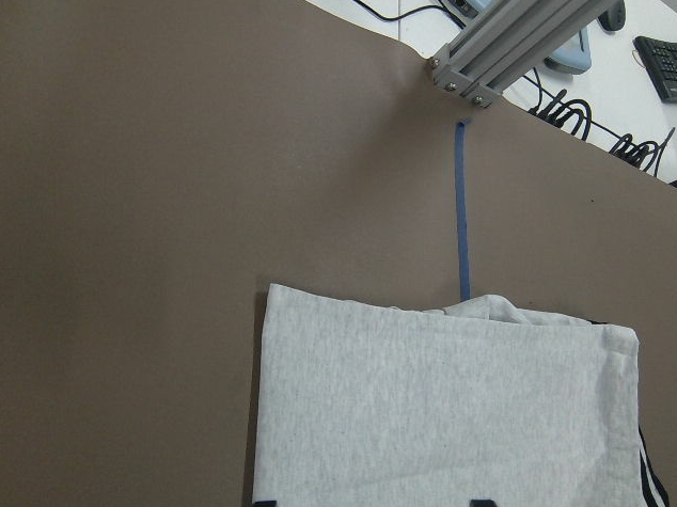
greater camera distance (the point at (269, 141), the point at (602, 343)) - the point at (602, 343)
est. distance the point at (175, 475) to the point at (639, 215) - 55.5 centimeters
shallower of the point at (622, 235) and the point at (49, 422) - the point at (49, 422)
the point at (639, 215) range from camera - 56.9 centimeters
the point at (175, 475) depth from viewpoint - 25.3 centimeters
